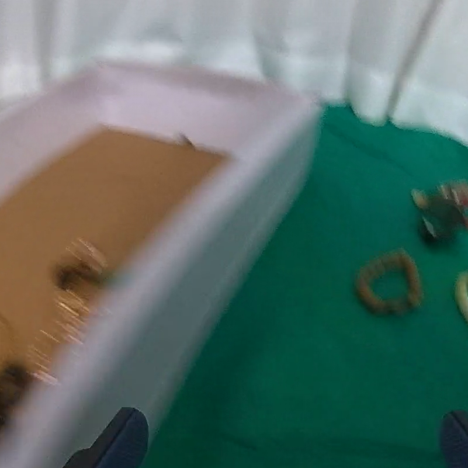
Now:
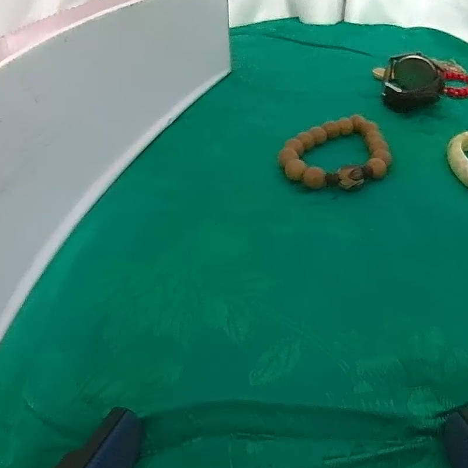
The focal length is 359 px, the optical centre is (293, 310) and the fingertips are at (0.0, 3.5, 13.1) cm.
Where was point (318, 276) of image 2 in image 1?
[380, 374]
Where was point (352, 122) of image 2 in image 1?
[400, 258]
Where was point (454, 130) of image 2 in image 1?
[463, 265]
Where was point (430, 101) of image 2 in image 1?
[450, 237]
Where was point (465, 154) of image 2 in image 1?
[467, 290]
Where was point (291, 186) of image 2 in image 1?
[364, 310]
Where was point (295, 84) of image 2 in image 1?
[358, 203]
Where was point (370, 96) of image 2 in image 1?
[409, 225]
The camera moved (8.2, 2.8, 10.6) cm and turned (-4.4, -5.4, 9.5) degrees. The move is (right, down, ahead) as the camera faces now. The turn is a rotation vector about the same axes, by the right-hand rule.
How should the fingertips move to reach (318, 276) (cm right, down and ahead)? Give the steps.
In image 1: (380, 374)
Lens distortion: small
With the camera's turn undone = (380, 374) rotated by (4.4, 5.4, -9.5) degrees = (423, 329)
Disparity in x = 423 - 318 = 105 px
Pixels from centre = 423 - 293 = 130 px
Depth = (focal length * move right - pixels from centre * move ahead) / disparity = (359 * 8.2 - 130 * 10.6) / 105 = (2943.8 - 1378) / 105 = 1565.8 / 105 = 14.9 cm
Right of the camera = (x - centre x) * depth / focal length = (318 - 293) * 14.9 / 359 = 1.0 cm
Down from the camera = (y - centre y) * depth / focal length = (276 - 310) * 14.9 / 359 = -1.4 cm
Offset = (right, down, depth) - fingertips = (1.0, -1.4, 14.9) - (0.0, 3.5, 13.1) = (1.0, -4.9, 1.8) cm
Is that point where the fingertips would close? no
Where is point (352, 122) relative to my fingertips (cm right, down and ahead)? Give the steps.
In image 1: (400, 258)
Lens distortion: too large to triangulate
Estimated depth: about 20.5 cm
Right of the camera: about 3.8 cm
Down from the camera: about -12.0 cm
Offset = (right, down, depth) - fingertips = (3.8, -12.0, 20.5) - (0.0, 3.5, 13.1) = (3.8, -15.5, 7.4) cm
Is that point where the fingertips would close? no
